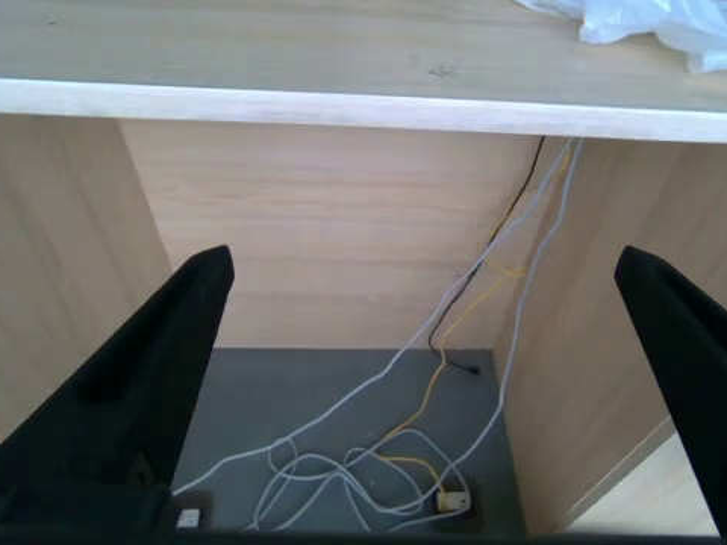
**From where this photo was taken, how far away is the surface at (140, 44)?**
28.2 centimetres

**How far off is the surface at (341, 246) from whoever took this picture?**
105.0 centimetres

**Find which of the surface at (608, 206) and the surface at (8, 214) lies farther from the camera.**
The surface at (608, 206)

**How far does the surface at (134, 189) lie from the point of view of this shot?**
91.3 centimetres

**What's the 3D distance the surface at (341, 246) to the surface at (134, 189)?**
40.0 centimetres

**Give me the depth of the surface at (514, 96).**
25.5 centimetres

